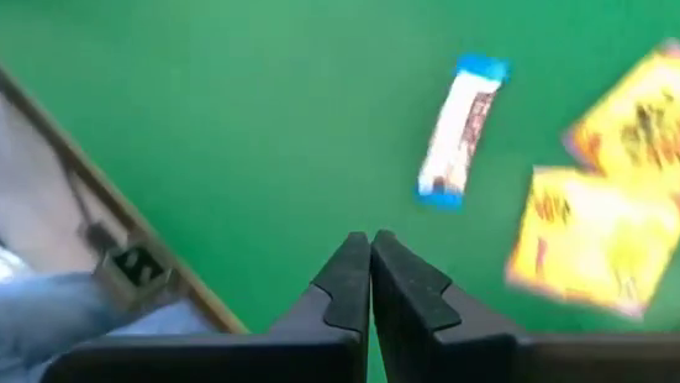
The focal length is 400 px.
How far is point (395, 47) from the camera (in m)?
0.261
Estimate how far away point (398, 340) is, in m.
0.076
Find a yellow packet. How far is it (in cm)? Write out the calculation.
Position in the image: (601, 225)
Endpoints: (581, 300), (612, 182)
Apparent span = sqrt((612 - 581)^2 + (300 - 182)^2) = 122 px
Actual span: about 7.5 cm
Depth = focal length * actual span / apparent span = 400 * 7.5 / 122 = 24.6 cm
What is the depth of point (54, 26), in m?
0.360
